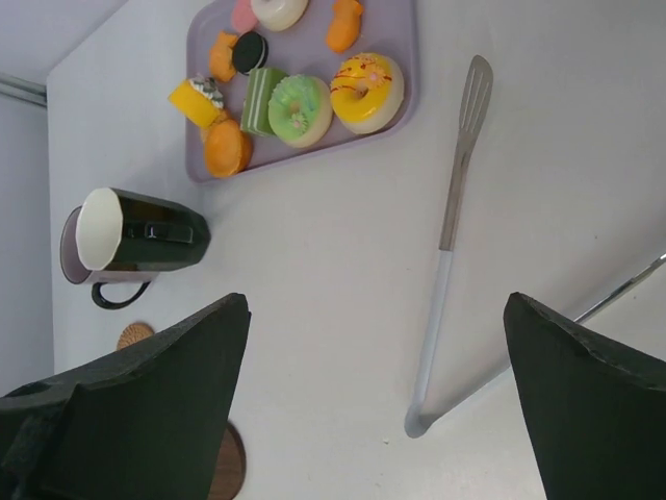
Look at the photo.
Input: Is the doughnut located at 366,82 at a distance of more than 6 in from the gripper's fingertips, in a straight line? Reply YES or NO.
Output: YES.
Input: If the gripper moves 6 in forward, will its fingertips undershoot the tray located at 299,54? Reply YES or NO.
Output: YES.
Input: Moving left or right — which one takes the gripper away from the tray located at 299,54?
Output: Right.
